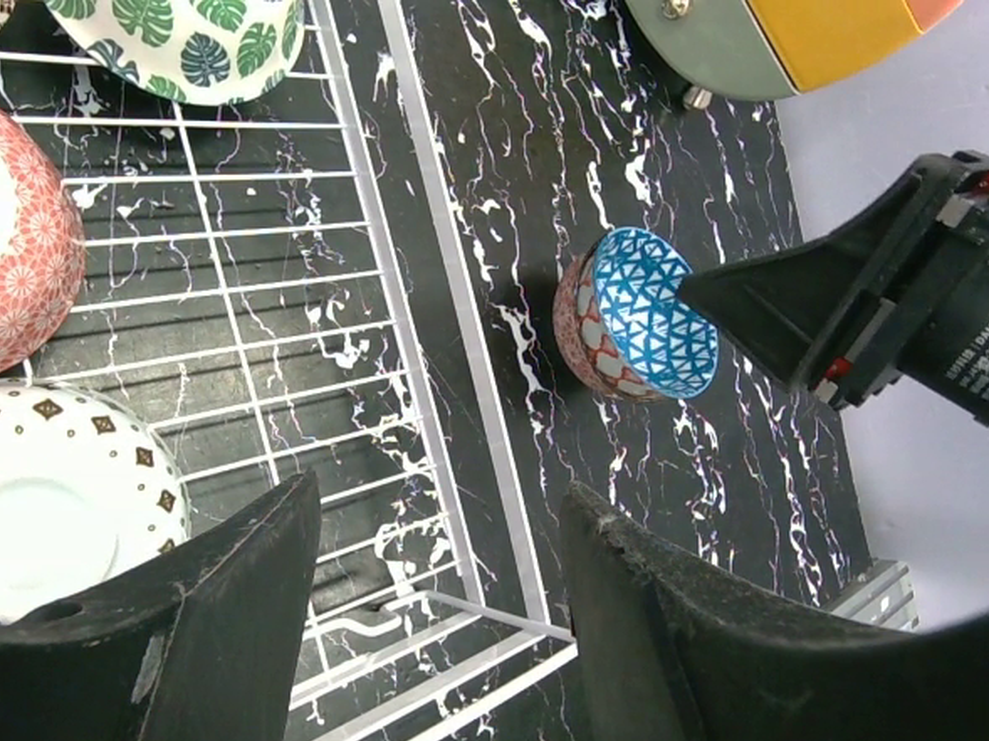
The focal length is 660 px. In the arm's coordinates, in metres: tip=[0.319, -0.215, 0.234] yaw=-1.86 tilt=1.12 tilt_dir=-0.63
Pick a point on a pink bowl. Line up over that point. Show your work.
Pink bowl: at (7, 242)
Going straight down, the gripper lands at: (197, 494)
Gap right in the picture ≈ -0.087 m
Gap up in the picture ≈ 0.082 m
Picture right, in the arm's axes = (cos(yaw), sin(yaw)) = (cos(-1.86), sin(-1.86)) = (-0.285, -0.958)
Picture up, in the arm's axes = (-sin(yaw), cos(yaw)) = (0.958, -0.285)
Move = gap right * picture right + gap up * picture up = -0.087 * (-0.285, -0.958) + 0.082 * (0.958, -0.285) = (0.103, 0.060) m
New position = tip + move = (0.319, -0.215) + (0.103, 0.060) = (0.422, -0.155) m
Distance to move = sqrt(0.103^2 + 0.060^2) = 0.119 m
Lined up before moving (within 0.02 m)? 0.119 >= 0.02, so no
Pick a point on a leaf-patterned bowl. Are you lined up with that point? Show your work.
Leaf-patterned bowl: at (193, 51)
Going straight down, the gripper lands at: (197, 494)
Gap right in the picture ≈ -0.029 m
Gap up in the picture ≈ 0.186 m
Picture right, in the arm's axes = (cos(yaw), sin(yaw)) = (cos(-1.86), sin(-1.86)) = (-0.285, -0.958)
Picture up, in the arm's axes = (-sin(yaw), cos(yaw)) = (0.958, -0.285)
Move = gap right * picture right + gap up * picture up = -0.029 * (-0.285, -0.958) + 0.186 * (0.958, -0.285) = (0.186, -0.025) m
New position = tip + move = (0.319, -0.215) + (0.186, -0.025) = (0.505, -0.240) m
Distance to move = sqrt(0.186^2 + (-0.025)^2) = 0.188 m
Lined up (within 0.02 m)? 0.188 >= 0.02, so no
